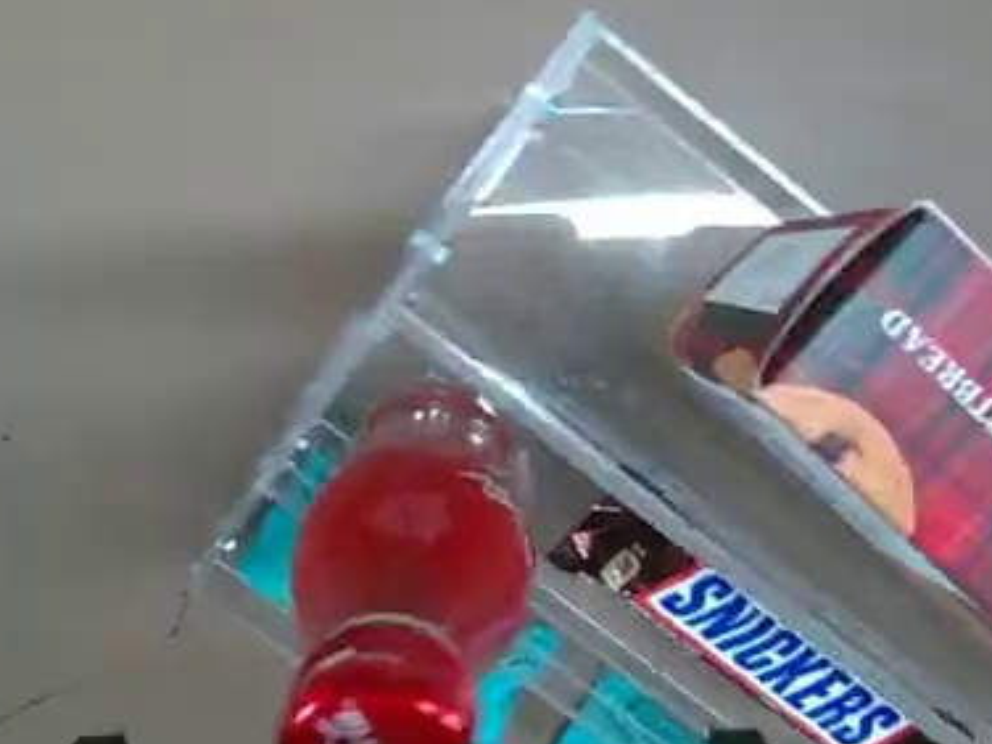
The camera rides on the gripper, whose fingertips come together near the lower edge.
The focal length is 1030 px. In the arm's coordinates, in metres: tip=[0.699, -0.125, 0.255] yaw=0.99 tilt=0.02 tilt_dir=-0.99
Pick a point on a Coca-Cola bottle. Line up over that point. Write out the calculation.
Coca-Cola bottle: at (397, 594)
Where the gripper would land: (430, 739)
Offset right in the image ≈ -0.007 m
Offset up in the image ≈ 0.013 m
Image right, in the arm's axes = (cos(yaw), sin(yaw)) = (cos(0.99), sin(0.99)) = (0.549, 0.836)
Image up, in the arm's axes = (-sin(yaw), cos(yaw)) = (-0.836, 0.549)
Move = offset right × image right + offset up × image up = -0.007 × (0.549, 0.836) + 0.013 × (-0.836, 0.549) = (-0.015, 0.001) m
New position = tip + move = (0.699, -0.125) + (-0.015, 0.001) = (0.684, -0.124) m
Length of the move = √((-0.015)² + 0.001²) = 0.015 m
Lined up to begin with (within 0.02 m)? 0.015 < 0.02, so yes
